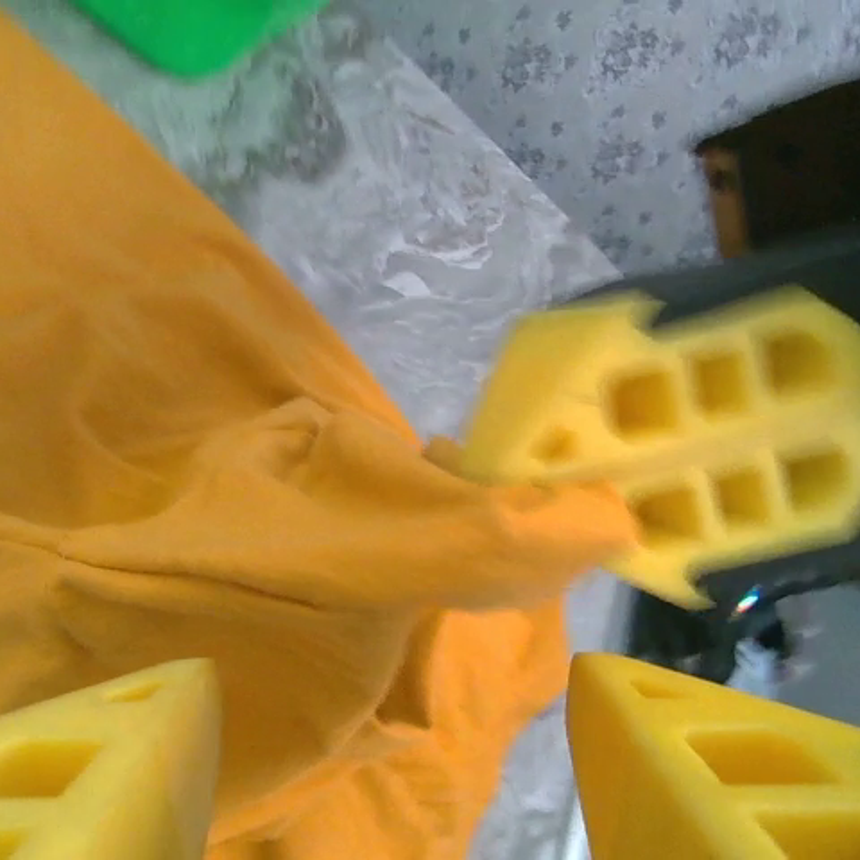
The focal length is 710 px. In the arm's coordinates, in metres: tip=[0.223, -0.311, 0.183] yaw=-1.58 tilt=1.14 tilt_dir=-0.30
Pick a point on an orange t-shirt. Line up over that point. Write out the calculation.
Orange t-shirt: pixel (95, 455)
Where the gripper would land: (106, 816)
Gap right in the image ≈ -0.031 m
Gap up in the image ≈ 0.108 m
Image right, in the arm's axes = (cos(yaw), sin(yaw)) = (cos(-1.58), sin(-1.58)) = (-0.009, -1.000)
Image up, in the arm's axes = (-sin(yaw), cos(yaw)) = (1.000, -0.009)
Move = gap right × image right + gap up × image up = -0.031 × (-0.009, -1.000) + 0.108 × (1.000, -0.009) = (0.108, 0.030) m
New position = tip + move = (0.223, -0.311) + (0.108, 0.030) = (0.331, -0.281) m
Length of the move = √(0.108² + 0.030²) = 0.112 m
Lined up before moving (within 0.02 m)? 0.112 ≥ 0.02, so no
